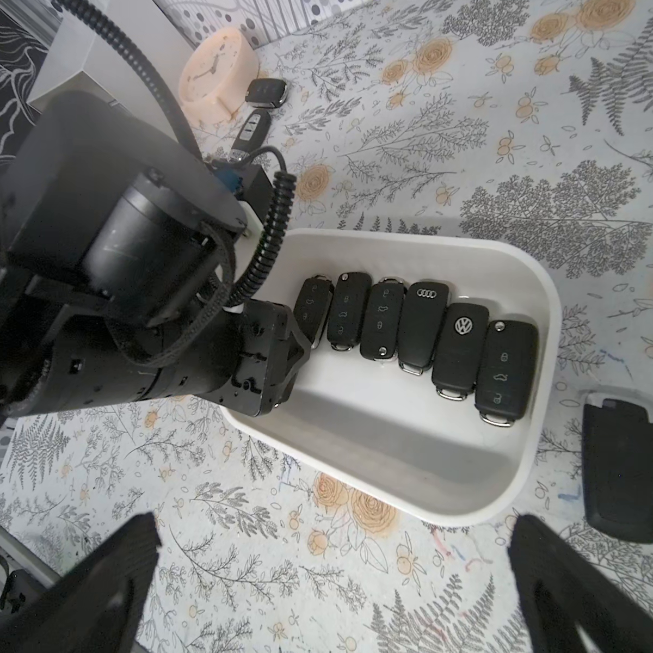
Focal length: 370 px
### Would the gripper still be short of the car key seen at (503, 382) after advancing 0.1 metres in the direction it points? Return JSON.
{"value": true}

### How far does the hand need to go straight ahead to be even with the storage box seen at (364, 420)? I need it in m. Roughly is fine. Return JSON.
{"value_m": 0.18}

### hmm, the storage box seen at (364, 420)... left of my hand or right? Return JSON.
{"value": "right"}

